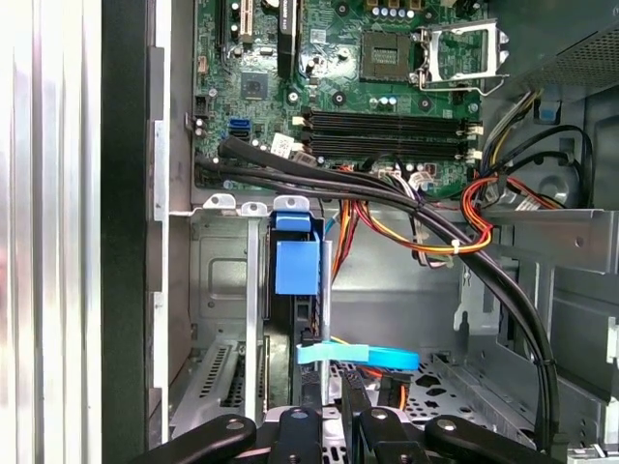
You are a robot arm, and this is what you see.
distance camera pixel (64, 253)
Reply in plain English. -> Relative to the camera, pixel (64, 253) sits at a depth of 0.328 m.
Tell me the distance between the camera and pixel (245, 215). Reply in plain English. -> From the viewpoint of this photo, pixel (245, 215) is 0.183 m away.
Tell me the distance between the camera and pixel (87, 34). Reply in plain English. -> The scene depth at pixel (87, 34) is 0.320 m.
